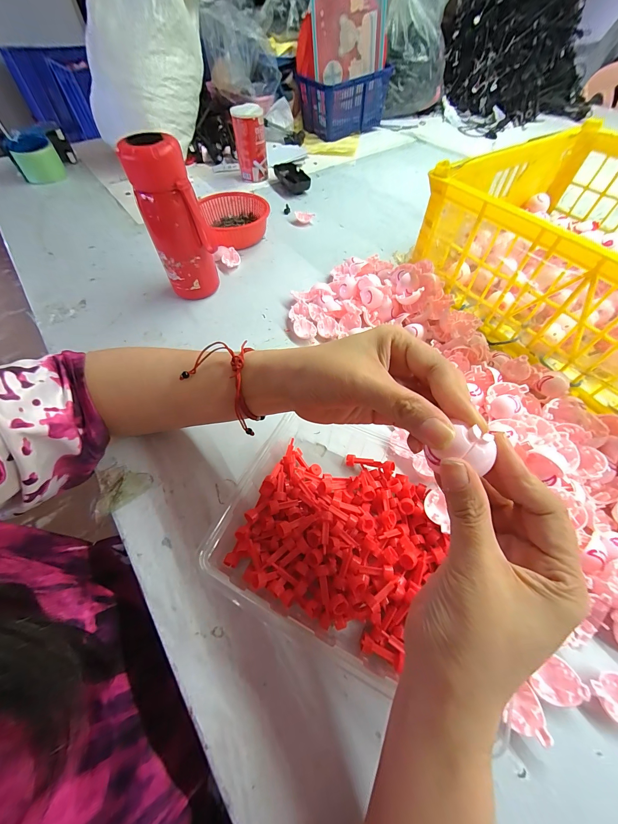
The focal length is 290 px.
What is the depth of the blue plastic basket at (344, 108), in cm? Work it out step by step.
Endpoints: (295, 79), (390, 79)
Real span ~ 26.5 cm
Apparent span = 390 - 295 = 95 px
Distance = focal length * real span / apparent span = 290 * 26.5 / 95 = 80.9 cm
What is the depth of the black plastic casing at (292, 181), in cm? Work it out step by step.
Endpoints: (276, 165), (303, 194)
Real span ~ 9.1 cm
Apparent span = sqrt((303 - 276)**2 + (194 - 165)**2) = 40 px
Distance = focal length * real span / apparent span = 290 * 9.1 / 40 = 66.0 cm
